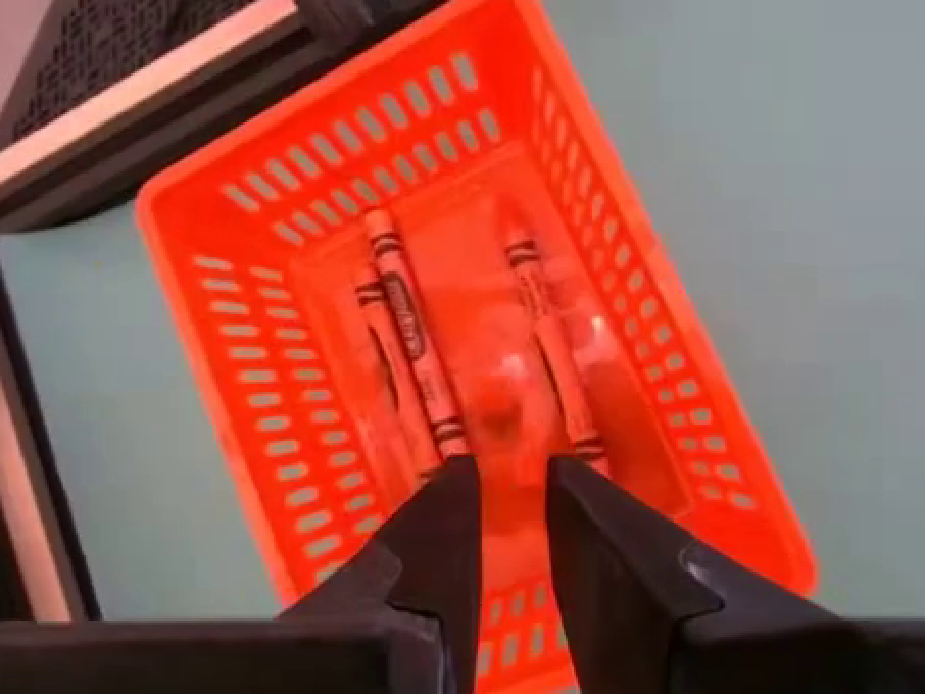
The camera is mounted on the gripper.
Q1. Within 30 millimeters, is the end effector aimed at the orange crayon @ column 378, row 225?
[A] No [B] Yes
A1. [A] No

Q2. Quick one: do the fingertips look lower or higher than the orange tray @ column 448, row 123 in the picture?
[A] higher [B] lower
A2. [B] lower

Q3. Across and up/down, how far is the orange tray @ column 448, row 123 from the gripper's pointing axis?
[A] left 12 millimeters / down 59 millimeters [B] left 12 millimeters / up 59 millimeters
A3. [B] left 12 millimeters / up 59 millimeters

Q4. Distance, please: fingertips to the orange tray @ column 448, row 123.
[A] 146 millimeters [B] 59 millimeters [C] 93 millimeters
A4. [A] 146 millimeters

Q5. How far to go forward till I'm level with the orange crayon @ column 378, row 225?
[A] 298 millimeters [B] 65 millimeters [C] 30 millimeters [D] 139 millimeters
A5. [D] 139 millimeters

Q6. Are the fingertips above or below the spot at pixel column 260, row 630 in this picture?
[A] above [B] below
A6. [A] above

